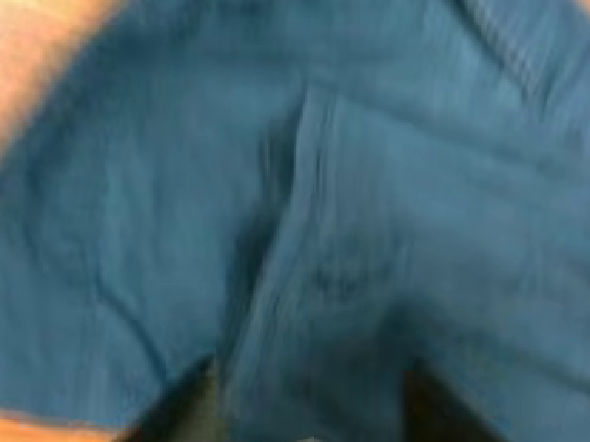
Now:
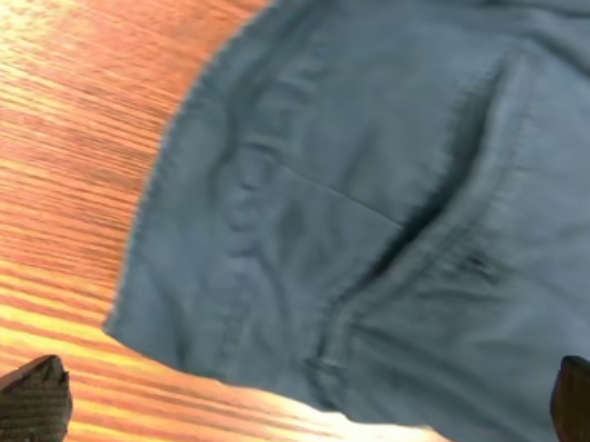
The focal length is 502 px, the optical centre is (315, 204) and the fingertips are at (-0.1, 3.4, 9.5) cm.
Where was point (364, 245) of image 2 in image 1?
[209, 288]
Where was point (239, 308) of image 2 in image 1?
[89, 344]
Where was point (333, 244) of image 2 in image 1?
[181, 290]
